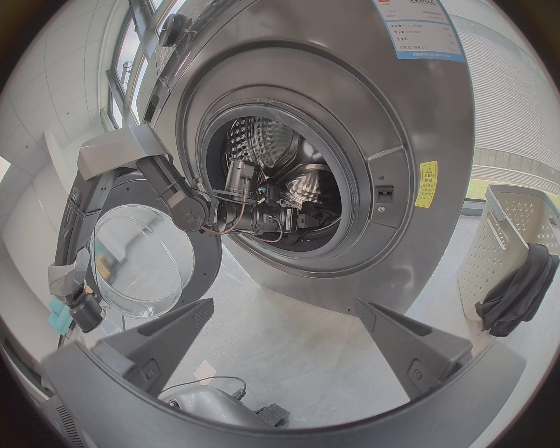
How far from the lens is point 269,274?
1.639 ft

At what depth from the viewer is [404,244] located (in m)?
0.175

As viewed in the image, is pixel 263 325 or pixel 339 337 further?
pixel 263 325

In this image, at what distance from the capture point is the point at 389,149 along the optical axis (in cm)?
12.1

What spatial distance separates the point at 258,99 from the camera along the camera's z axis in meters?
0.148

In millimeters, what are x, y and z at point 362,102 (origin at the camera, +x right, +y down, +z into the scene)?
(76, -111, 104)

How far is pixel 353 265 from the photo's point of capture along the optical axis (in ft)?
0.878

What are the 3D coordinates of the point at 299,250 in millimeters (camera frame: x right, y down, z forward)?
(44, 59, 338)

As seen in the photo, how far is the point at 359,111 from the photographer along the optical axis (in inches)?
4.43

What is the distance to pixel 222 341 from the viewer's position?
20.29 inches

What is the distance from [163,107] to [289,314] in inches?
28.25

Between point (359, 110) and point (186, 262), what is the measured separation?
446mm

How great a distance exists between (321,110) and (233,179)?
0.525 feet

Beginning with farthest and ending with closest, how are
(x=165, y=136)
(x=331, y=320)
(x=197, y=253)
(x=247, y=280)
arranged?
1. (x=247, y=280)
2. (x=331, y=320)
3. (x=197, y=253)
4. (x=165, y=136)

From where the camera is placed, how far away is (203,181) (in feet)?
1.076

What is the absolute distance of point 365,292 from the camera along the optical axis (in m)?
0.302

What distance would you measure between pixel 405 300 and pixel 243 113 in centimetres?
45.8

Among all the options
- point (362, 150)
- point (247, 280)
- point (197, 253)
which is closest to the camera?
point (362, 150)

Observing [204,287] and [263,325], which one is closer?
[204,287]

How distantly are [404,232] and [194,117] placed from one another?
36.9cm

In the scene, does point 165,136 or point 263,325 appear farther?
point 263,325

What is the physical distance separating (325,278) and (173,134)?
46.6 centimetres

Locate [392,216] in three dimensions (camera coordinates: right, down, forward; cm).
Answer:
(14.3, -1.0, 16.5)
